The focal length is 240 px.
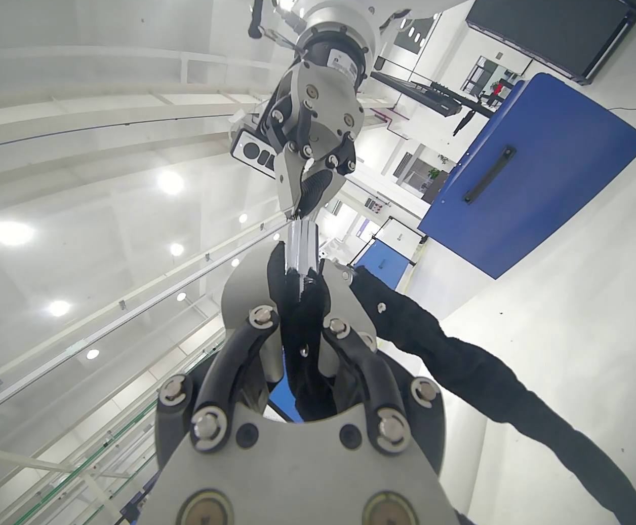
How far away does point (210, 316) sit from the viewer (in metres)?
5.809

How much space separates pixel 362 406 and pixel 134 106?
12.356 feet

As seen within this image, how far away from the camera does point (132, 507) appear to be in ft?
11.537

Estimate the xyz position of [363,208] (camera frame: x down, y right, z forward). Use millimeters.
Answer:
(-1352, 1146, 6170)

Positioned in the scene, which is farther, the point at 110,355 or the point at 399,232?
the point at 399,232

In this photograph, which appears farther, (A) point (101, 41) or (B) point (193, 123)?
(B) point (193, 123)

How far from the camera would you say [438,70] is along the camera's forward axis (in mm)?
5212

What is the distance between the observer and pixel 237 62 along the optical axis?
11.431ft

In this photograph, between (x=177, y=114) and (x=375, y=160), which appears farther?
(x=375, y=160)

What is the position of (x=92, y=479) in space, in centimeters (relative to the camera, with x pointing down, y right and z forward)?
(386.6, -399.0, 354.5)

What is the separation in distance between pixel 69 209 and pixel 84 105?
125.8 centimetres

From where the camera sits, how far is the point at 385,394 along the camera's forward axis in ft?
0.220

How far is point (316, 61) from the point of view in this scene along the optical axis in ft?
0.638

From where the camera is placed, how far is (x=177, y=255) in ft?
14.712

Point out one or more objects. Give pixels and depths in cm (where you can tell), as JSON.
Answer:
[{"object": "black-sleeved cable", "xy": [447, 344]}, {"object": "chrome cylinder", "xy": [302, 247], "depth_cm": 12.7}]

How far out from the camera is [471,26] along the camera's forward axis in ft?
9.407

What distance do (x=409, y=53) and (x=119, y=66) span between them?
5560mm

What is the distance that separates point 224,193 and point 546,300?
5.045m
